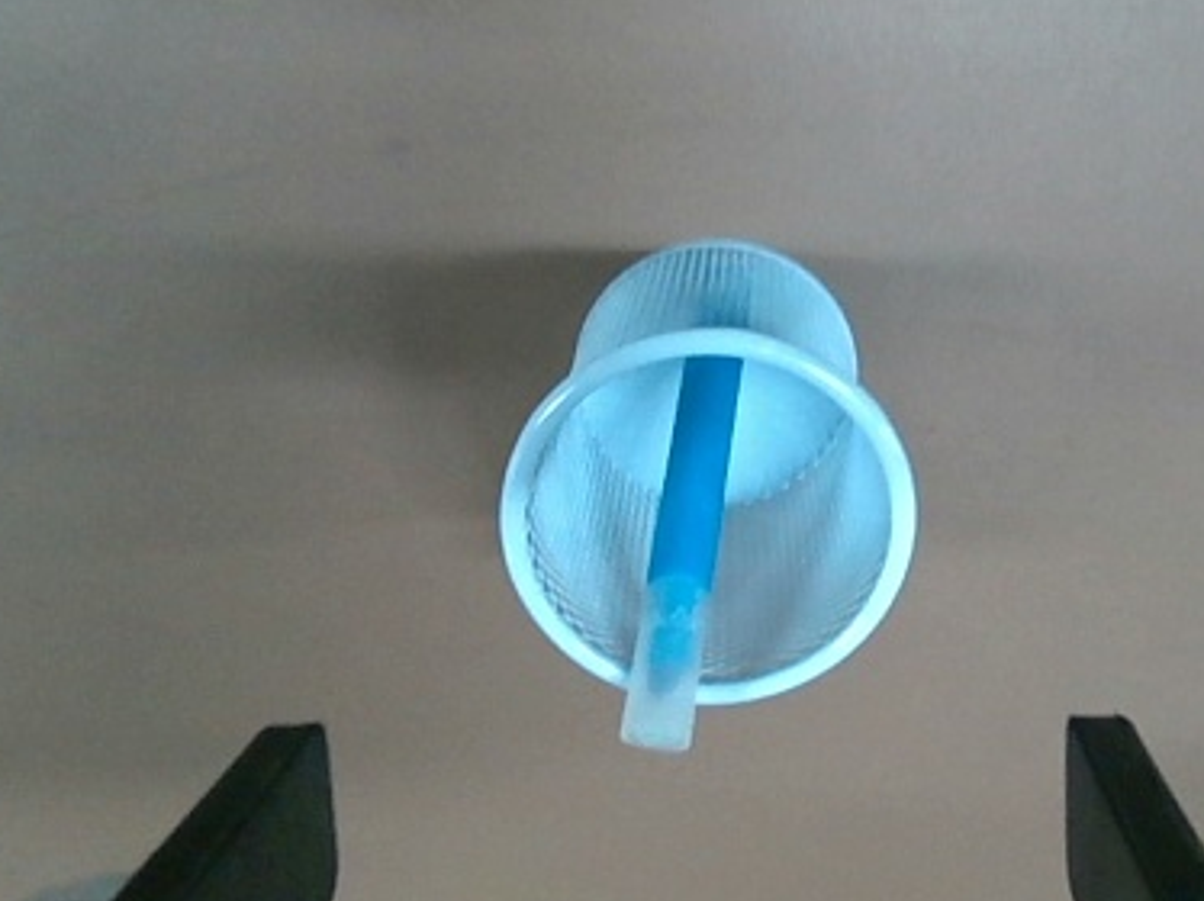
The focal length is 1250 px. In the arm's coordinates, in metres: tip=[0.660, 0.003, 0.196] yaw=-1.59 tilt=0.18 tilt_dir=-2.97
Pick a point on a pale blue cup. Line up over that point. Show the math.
Pale blue cup: at (706, 513)
Spot straight below the gripper: (710, 345)
Error right in the picture ≈ -0.001 m
Error up in the picture ≈ -0.029 m
Picture right, in the arm's axes = (cos(yaw), sin(yaw)) = (cos(-1.59), sin(-1.59)) = (-0.019, -1.000)
Picture up, in the arm's axes = (-sin(yaw), cos(yaw)) = (1.000, -0.019)
Move = error right · picture right + error up · picture up = -0.001 · (-0.019, -1.000) + (-0.029) · (1.000, -0.019) = (-0.029, 0.002) m
New position = tip + move = (0.660, 0.003) + (-0.029, 0.002) = (0.631, 0.005) m
Distance to move = √((-0.029)² + 0.002²) = 0.029 m
Lined up before moving (within 0.02 m)? 0.029 ≥ 0.02, so no
